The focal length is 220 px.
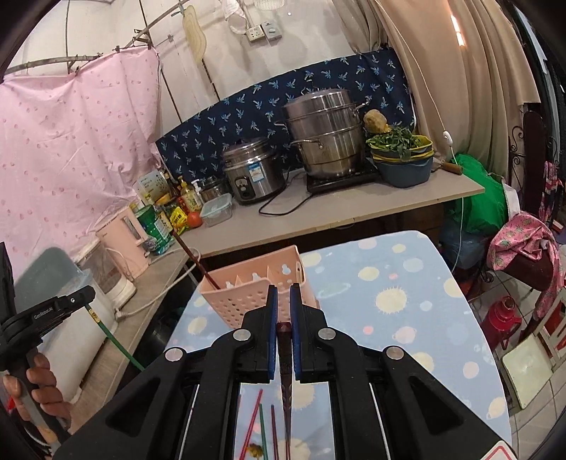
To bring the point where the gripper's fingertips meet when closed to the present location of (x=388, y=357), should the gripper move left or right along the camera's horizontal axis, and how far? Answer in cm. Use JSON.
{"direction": "right", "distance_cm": 3.3}

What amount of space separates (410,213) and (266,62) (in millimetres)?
1054

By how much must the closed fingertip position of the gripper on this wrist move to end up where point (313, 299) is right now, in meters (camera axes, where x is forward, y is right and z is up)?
(0.261, 0.051, -0.077)

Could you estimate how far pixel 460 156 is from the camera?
816 mm

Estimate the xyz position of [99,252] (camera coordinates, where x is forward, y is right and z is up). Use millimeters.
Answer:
(639, -735, -57)

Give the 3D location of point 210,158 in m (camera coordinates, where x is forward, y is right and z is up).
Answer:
(1.167, -0.430, 0.461)

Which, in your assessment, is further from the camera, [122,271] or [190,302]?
[122,271]

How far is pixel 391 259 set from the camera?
46.2cm

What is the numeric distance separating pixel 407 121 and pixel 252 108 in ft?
2.530

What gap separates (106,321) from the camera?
429 mm

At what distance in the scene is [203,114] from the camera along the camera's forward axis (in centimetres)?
100.0

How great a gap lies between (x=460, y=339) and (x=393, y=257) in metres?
0.256

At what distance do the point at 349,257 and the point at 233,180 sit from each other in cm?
61.8

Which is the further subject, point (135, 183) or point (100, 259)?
point (135, 183)

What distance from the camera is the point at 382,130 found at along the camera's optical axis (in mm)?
757

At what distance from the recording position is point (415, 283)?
14.88 inches

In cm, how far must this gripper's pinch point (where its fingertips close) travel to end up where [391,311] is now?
31.1

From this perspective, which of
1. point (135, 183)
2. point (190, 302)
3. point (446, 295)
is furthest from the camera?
point (135, 183)

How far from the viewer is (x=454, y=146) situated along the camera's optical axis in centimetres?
80.3

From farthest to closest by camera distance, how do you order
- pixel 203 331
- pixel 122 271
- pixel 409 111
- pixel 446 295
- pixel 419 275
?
1. pixel 409 111
2. pixel 122 271
3. pixel 203 331
4. pixel 419 275
5. pixel 446 295

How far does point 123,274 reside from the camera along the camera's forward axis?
0.660m

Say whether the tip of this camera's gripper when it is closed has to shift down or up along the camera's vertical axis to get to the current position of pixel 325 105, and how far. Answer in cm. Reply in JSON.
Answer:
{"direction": "up", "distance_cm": 47.9}

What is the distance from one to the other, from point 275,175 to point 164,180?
0.750 metres

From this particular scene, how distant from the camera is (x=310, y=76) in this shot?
0.855 metres

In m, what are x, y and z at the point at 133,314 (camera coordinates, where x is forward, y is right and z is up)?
(0.504, -0.446, -0.224)

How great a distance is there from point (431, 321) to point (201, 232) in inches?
34.77
